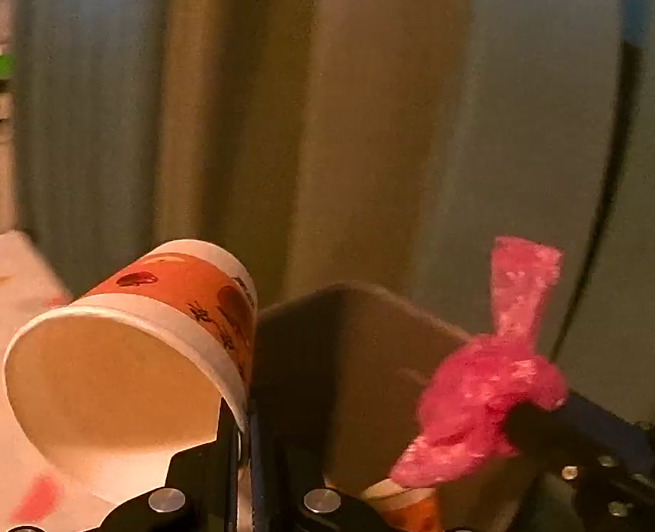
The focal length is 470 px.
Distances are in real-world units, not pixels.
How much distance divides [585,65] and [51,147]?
861 millimetres

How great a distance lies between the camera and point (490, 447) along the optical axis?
0.154m

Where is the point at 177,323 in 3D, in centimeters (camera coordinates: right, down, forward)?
(-3.5, 1.3, 10.3)

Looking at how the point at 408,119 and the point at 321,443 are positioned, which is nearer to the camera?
the point at 408,119

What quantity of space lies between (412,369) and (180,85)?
0.342 metres

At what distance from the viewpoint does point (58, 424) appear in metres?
0.119

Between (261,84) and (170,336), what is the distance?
1.154ft

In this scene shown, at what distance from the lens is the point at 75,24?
575 millimetres

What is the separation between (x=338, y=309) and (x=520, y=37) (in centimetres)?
27.7

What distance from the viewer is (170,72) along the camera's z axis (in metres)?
0.427

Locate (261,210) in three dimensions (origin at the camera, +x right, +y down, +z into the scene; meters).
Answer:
(-0.064, -0.055, 0.447)

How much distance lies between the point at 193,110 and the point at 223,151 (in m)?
0.048

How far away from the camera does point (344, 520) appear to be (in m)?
0.073

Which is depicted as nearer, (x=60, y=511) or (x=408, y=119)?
(x=60, y=511)

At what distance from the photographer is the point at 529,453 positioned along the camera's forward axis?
147 millimetres

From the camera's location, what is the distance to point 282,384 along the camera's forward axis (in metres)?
0.387

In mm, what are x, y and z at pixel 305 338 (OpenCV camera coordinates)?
(-18, 62, 391)

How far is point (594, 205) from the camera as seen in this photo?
0.936 ft

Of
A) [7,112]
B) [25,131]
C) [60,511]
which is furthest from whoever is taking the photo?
[7,112]

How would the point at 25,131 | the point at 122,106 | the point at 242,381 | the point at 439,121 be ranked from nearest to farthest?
the point at 242,381 → the point at 439,121 → the point at 122,106 → the point at 25,131

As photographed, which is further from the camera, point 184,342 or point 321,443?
point 321,443

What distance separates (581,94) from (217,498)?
31.9cm

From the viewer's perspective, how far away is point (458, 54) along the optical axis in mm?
330
